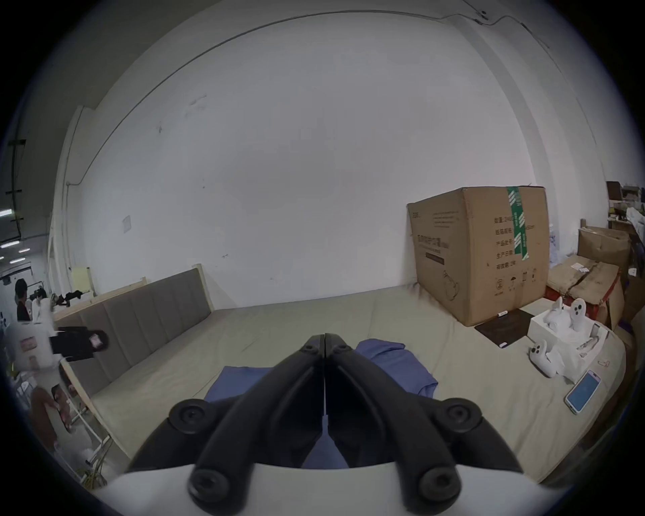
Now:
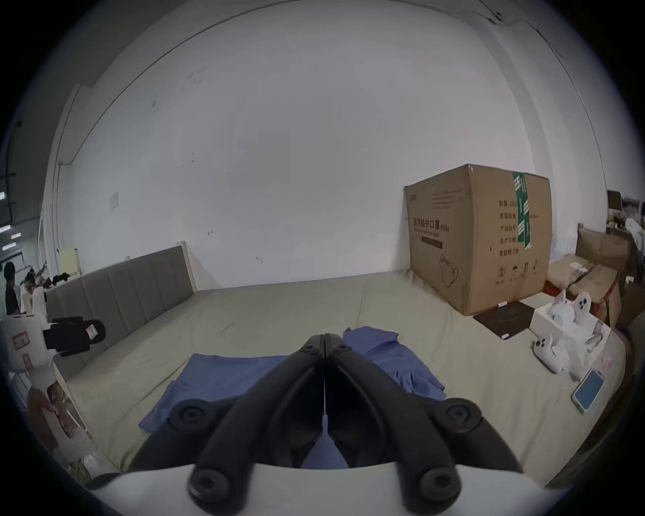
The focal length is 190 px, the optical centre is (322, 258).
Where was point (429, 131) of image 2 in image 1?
[428, 148]
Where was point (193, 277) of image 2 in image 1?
[210, 297]
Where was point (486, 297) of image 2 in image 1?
[486, 308]
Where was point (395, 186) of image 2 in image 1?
[398, 203]
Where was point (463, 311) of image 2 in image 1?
[465, 322]
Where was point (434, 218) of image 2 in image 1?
[436, 236]
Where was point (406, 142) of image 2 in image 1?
[407, 161]
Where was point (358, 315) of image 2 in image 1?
[369, 330]
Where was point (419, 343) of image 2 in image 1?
[423, 353]
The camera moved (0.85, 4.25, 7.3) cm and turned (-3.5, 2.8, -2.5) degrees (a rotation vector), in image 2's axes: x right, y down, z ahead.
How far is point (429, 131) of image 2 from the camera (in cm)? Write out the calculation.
Match in image 1: (428, 148)
Lens distortion: too large to triangulate
Depth by eye ≈ 88.9 cm
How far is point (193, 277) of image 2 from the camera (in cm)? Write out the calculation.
Match in image 1: (210, 297)
Lens distortion: too large to triangulate
Depth by eye ≈ 120.9 cm
